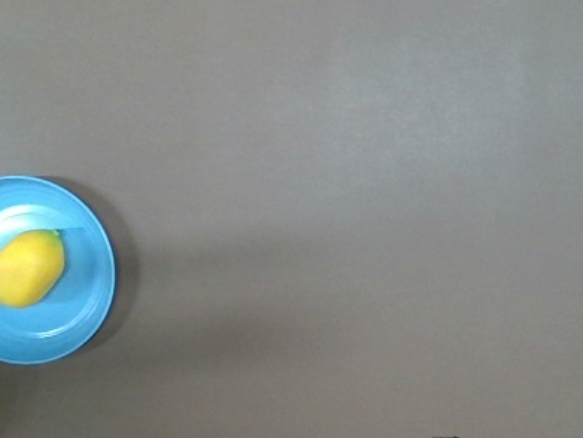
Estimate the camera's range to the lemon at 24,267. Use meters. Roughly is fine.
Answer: It's 0.54m away.
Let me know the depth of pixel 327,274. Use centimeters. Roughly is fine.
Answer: 59cm.
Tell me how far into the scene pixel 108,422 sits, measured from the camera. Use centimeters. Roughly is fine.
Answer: Somewhere near 61cm.
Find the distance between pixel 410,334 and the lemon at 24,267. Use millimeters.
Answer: 385mm or so.
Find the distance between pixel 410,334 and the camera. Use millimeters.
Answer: 591mm from the camera.
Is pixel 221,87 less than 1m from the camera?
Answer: Yes
